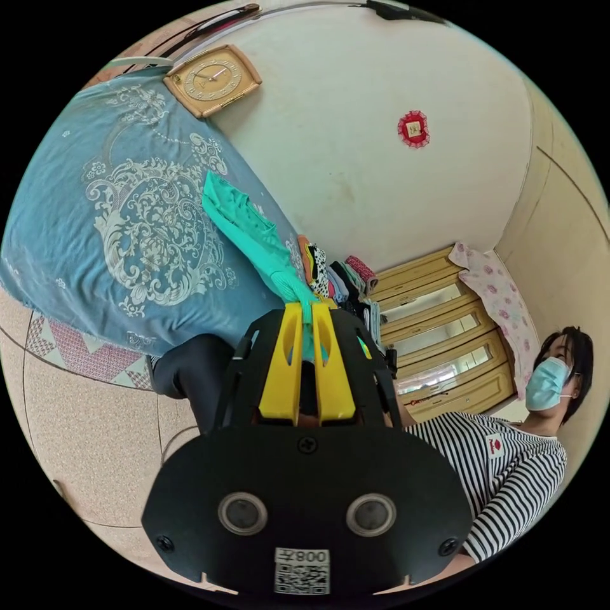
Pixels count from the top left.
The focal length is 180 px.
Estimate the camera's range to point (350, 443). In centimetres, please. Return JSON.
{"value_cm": 4.7}

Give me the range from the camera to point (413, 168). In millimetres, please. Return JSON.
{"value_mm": 976}

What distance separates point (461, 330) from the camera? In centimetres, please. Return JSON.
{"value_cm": 150.9}

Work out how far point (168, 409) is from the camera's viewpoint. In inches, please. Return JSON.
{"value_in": 24.5}

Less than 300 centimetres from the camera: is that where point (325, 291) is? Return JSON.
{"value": true}

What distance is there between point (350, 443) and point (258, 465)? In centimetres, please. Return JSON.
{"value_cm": 3.0}

